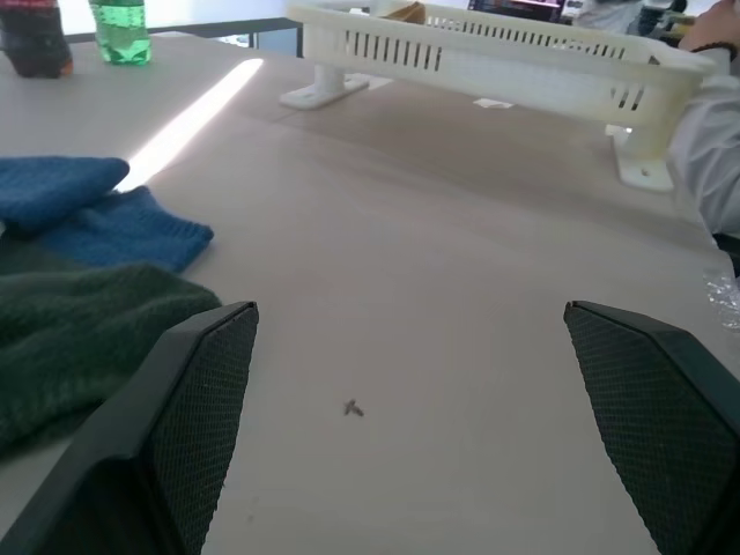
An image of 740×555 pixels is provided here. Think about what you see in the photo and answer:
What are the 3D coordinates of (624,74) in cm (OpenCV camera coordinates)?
(18.7, -15.1, 33.2)

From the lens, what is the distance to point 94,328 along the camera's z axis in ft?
0.542

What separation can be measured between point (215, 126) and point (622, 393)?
429mm

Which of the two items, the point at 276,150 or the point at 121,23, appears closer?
the point at 276,150

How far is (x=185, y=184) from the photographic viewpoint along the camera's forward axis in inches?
12.70

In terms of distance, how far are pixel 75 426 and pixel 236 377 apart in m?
0.107

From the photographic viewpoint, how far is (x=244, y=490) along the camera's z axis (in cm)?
14.5

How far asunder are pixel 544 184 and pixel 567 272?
0.142 m

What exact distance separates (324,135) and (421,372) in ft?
1.007

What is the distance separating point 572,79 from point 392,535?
349 mm

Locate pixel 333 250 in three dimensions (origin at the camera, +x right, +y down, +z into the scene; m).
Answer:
(-0.022, -0.017, 0.269)

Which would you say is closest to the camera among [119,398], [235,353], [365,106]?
[119,398]

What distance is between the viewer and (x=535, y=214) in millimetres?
339

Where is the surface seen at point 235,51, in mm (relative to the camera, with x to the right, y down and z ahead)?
(-220, -369, 732)

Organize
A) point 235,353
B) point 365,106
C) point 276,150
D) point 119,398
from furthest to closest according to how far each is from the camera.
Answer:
1. point 365,106
2. point 276,150
3. point 235,353
4. point 119,398

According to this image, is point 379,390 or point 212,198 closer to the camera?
point 379,390

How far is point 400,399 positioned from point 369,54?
0.337 metres

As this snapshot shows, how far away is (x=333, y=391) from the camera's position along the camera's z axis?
183 millimetres

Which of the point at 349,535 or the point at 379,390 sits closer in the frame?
the point at 349,535

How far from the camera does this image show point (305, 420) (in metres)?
0.170

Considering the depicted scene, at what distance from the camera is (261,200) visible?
31.2cm

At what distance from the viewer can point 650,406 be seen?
7.3cm

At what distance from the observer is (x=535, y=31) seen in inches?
20.73
